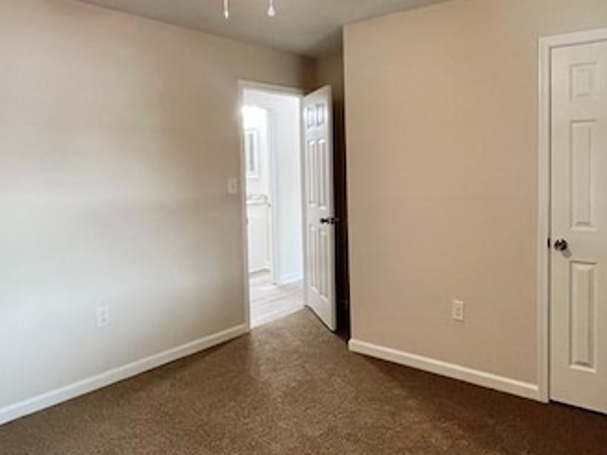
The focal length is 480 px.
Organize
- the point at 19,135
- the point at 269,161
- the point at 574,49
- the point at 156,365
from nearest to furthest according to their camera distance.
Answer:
1. the point at 574,49
2. the point at 19,135
3. the point at 156,365
4. the point at 269,161

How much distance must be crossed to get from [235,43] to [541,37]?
2362mm

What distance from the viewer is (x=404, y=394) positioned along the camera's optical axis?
9.39 feet

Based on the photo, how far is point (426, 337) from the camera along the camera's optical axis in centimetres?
314

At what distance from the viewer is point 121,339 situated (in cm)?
346

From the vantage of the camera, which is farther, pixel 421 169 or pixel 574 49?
pixel 421 169

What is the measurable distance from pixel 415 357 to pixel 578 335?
110 centimetres

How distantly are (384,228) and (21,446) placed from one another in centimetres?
222

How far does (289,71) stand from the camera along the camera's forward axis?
14.0ft

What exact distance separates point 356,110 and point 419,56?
0.61 meters

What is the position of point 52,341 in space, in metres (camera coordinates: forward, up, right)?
(3.19, -0.62, -1.38)

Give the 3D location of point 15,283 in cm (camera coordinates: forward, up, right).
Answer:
(303, -28, -150)

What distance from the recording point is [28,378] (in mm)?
3111

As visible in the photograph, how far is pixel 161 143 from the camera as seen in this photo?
353 centimetres

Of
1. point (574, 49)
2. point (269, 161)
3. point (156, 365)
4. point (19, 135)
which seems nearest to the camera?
point (574, 49)

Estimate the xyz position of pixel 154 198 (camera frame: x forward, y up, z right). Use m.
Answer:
(3.54, 0.22, -0.96)

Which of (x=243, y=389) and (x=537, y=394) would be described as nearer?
(x=537, y=394)

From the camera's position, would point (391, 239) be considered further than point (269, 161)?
No

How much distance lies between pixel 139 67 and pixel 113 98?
279mm

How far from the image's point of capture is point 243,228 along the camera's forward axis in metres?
4.06

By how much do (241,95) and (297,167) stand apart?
2122 mm

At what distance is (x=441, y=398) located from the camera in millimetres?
2771

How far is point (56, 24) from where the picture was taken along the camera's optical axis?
9.88ft
